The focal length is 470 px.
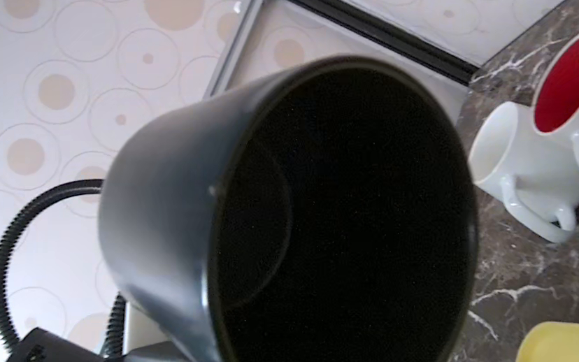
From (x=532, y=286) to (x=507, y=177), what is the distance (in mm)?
113

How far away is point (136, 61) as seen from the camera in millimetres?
844

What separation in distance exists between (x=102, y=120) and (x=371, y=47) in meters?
0.501

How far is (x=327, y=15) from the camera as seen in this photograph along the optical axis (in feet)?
2.861

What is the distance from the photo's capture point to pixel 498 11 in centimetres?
72.8

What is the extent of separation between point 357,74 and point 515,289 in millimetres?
443

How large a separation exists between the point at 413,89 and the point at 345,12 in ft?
2.685

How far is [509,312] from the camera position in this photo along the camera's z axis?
0.462 meters

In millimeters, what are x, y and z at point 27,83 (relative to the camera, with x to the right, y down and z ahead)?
(-434, -151, 816)

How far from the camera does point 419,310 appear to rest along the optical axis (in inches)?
4.74

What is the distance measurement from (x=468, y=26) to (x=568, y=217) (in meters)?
0.478

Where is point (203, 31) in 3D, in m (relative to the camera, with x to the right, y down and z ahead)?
(-0.152, -0.252, 0.866)

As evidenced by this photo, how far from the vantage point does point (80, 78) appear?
0.828 metres

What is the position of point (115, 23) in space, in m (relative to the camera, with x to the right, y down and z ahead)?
(-0.302, -0.257, 0.850)

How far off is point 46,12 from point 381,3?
580 mm

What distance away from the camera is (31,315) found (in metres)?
0.762

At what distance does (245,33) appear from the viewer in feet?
2.820

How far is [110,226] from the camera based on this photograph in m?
0.139
